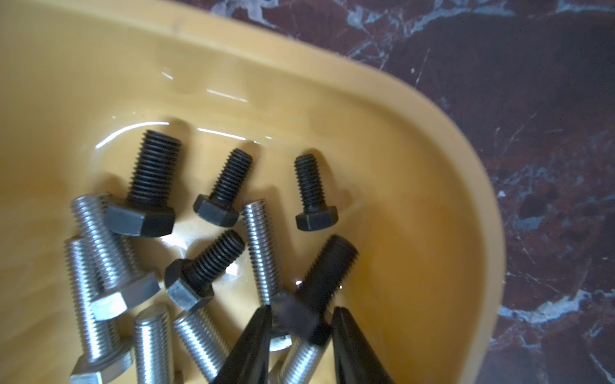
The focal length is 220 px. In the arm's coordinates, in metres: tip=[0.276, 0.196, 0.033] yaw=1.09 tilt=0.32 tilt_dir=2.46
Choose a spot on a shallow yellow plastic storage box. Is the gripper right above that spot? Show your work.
Shallow yellow plastic storage box: pixel (419, 304)
Spot straight below the gripper: (301, 316)
Gap right in the image: about 0.037 m
Gap up in the image: about 0.019 m
Image right, in the arm's axes = (cos(yaw), sin(yaw)) = (cos(1.09), sin(1.09)) = (0.462, 0.887)
Image up, in the arm's axes = (-sin(yaw), cos(yaw)) = (-0.887, 0.462)
Move = gap right * image right + gap up * image up = 0.037 * (0.462, 0.887) + 0.019 * (-0.887, 0.462) = (0.000, 0.042) m
Target = tip + move = (0.276, 0.196) + (0.000, 0.042) = (0.276, 0.238) m
Distance to move = sqrt(0.000^2 + 0.042^2) = 0.042 m
Lined up (within 0.02 m)? 0.042 >= 0.02, so no
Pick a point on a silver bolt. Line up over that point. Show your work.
Silver bolt: pixel (131, 284)
Spot straight below the gripper: (301, 316)
Gap right in the image: about -0.073 m
Gap up in the image: about 0.013 m
Image right, in the arm's axes = (cos(yaw), sin(yaw)) = (cos(1.09), sin(1.09)) = (0.462, 0.887)
Image up, in the arm's axes = (-sin(yaw), cos(yaw)) = (-0.887, 0.462)
Move = gap right * image right + gap up * image up = -0.073 * (0.462, 0.887) + 0.013 * (-0.887, 0.462) = (-0.045, -0.059) m
Target = tip + move = (0.276, 0.196) + (-0.045, -0.059) = (0.231, 0.137) m
Distance to move = sqrt((-0.045)^2 + (-0.059)^2) = 0.074 m
Lined up already (within 0.02 m)? 0.074 >= 0.02, so no
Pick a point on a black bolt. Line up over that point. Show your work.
Black bolt: pixel (317, 218)
Spot straight below the gripper: (301, 316)
Gap right in the image: about 0.007 m
Gap up in the image: about 0.039 m
Image right, in the arm's axes = (cos(yaw), sin(yaw)) = (cos(1.09), sin(1.09)) = (0.462, 0.887)
Image up, in the arm's axes = (-sin(yaw), cos(yaw)) = (-0.887, 0.462)
Move = gap right * image right + gap up * image up = 0.007 * (0.462, 0.887) + 0.039 * (-0.887, 0.462) = (-0.031, 0.024) m
Target = tip + move = (0.276, 0.196) + (-0.031, 0.024) = (0.245, 0.220) m
Distance to move = sqrt((-0.031)^2 + 0.024^2) = 0.039 m
Lined up already (within 0.02 m)? 0.039 >= 0.02, so no
